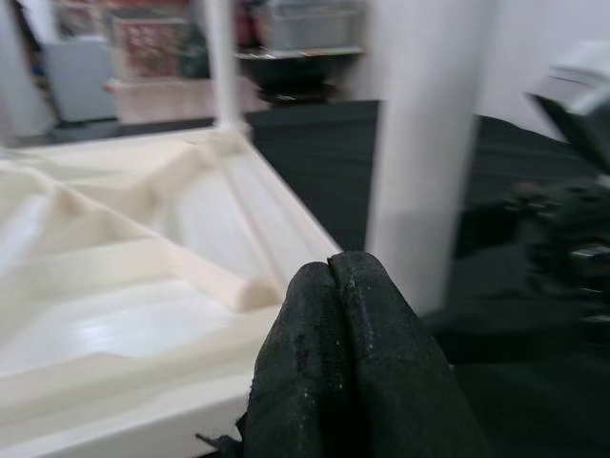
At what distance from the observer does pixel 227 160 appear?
467mm

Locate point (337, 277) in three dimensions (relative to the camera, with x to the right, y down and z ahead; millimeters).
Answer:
(6, 10, 82)

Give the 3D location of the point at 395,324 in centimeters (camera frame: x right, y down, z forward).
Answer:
(1.4, 1.7, 6.6)

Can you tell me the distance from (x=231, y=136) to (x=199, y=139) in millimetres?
42

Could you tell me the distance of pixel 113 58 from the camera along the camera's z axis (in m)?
1.11

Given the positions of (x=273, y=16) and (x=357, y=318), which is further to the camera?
(x=273, y=16)

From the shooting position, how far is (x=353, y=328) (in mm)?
67

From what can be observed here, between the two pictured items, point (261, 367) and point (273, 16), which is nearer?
point (261, 367)

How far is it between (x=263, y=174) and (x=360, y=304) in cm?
34.9

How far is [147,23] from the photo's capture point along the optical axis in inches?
42.20

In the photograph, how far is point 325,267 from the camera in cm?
9.1

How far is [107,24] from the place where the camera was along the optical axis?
1.07 meters

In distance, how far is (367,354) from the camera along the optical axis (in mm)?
62

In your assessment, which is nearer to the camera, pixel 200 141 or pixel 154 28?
pixel 200 141

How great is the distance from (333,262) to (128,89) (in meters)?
1.23

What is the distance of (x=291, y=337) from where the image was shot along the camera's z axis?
66mm

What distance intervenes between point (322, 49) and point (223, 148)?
59.8 cm
